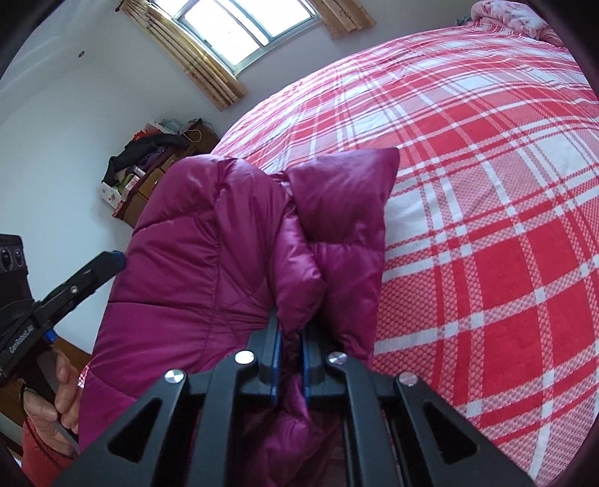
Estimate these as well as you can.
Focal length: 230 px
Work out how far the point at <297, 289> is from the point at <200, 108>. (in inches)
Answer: I'd say 98 inches.
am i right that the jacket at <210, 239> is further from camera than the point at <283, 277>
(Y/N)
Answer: Y.
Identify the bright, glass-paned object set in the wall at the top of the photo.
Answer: A window.
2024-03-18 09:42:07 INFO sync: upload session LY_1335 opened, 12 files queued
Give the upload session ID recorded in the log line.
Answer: The upload session ID is LY_1335.
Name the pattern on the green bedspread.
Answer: Plaid, but it's red and white, not green.
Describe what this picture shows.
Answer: A gripper's black jaws are on a puffy purple garment beside a bed with a checked cover, in a room with a curtained window and a cluttered piece of wooden furniture.
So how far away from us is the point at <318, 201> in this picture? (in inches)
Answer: About 4 inches from the camera.
